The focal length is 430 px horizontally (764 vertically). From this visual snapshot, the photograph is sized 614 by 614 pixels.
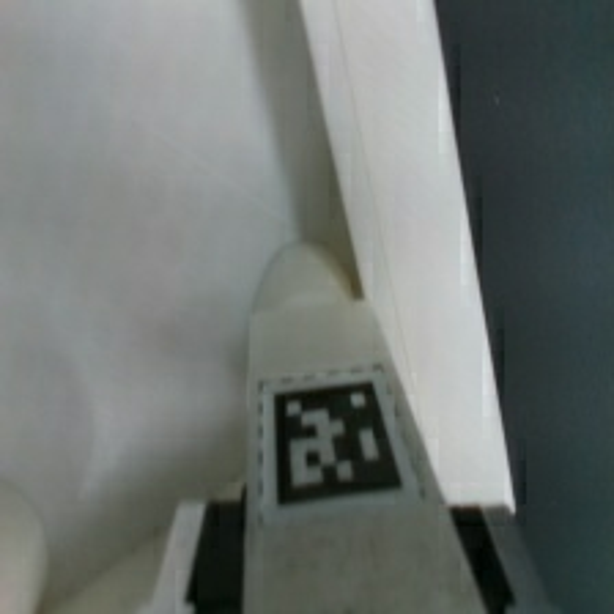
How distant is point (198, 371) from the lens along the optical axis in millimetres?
141

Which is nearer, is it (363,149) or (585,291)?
(363,149)

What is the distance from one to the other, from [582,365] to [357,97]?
104 millimetres

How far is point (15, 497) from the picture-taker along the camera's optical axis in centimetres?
14.4

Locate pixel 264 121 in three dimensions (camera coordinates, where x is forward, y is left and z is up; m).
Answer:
(0.127, 0.014, 0.030)

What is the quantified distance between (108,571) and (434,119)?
137mm

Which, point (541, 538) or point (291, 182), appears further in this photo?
point (541, 538)

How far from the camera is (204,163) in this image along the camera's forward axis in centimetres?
12.9

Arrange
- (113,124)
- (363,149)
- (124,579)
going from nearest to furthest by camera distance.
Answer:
(363,149) → (113,124) → (124,579)

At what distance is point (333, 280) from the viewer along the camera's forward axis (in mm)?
121

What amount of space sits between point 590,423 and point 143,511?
15.8 centimetres

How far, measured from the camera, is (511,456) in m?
0.156

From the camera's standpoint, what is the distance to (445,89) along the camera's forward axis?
102mm

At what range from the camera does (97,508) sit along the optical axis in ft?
0.490

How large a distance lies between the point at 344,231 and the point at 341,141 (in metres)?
0.033

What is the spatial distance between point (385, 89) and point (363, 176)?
1.2cm

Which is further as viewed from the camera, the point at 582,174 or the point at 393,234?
the point at 582,174

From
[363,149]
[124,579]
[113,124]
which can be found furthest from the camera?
[124,579]

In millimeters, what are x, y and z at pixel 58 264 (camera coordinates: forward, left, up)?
(133, 77, 6)

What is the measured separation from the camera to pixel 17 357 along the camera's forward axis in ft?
0.453

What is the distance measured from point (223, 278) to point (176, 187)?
0.021m

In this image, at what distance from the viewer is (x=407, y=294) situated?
4.39 inches

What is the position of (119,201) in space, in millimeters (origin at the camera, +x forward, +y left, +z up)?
(130, 57, 17)
